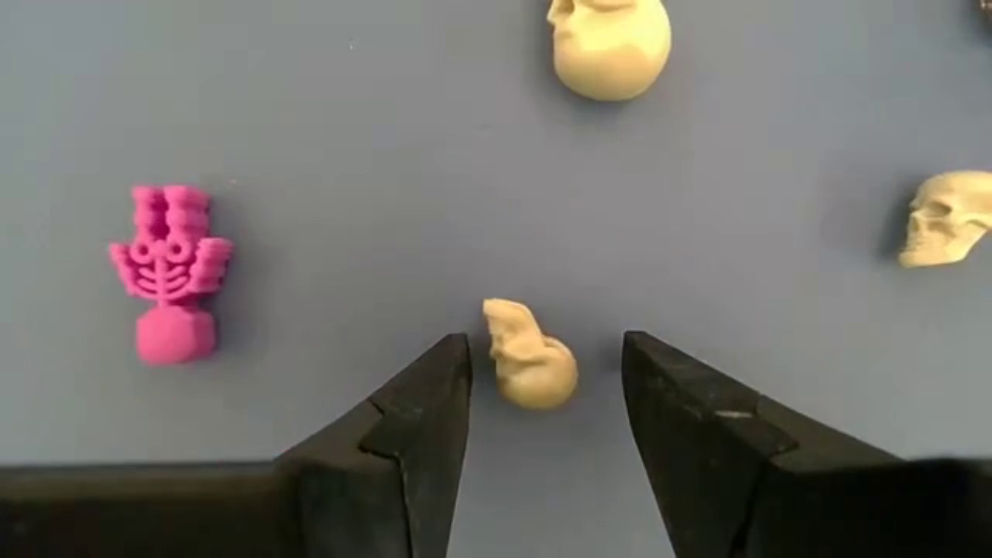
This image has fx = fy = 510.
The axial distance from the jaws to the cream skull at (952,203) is 0.7 cm.
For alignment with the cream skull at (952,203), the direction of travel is right.
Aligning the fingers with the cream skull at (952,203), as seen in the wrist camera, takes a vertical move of 3.4 cm up.
